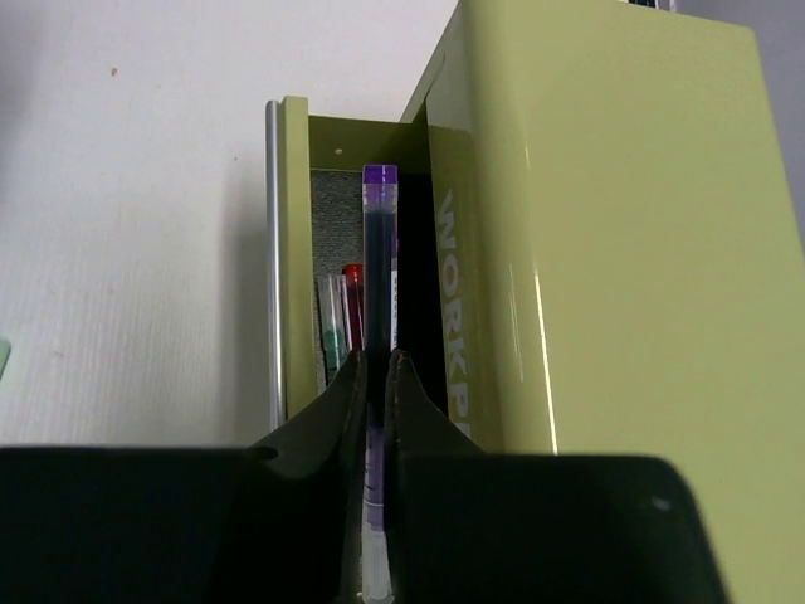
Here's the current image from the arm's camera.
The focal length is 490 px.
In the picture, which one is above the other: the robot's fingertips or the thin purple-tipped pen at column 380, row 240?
The thin purple-tipped pen at column 380, row 240

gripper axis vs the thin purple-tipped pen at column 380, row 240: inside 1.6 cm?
Nope

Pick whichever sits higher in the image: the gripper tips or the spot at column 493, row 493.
The gripper tips

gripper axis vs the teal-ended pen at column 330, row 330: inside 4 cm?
Nope

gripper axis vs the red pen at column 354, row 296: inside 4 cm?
Nope

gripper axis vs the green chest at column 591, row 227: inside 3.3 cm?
Nope

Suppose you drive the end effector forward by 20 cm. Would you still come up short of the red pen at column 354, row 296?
Nope

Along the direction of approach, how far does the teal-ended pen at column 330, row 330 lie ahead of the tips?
7.3 cm

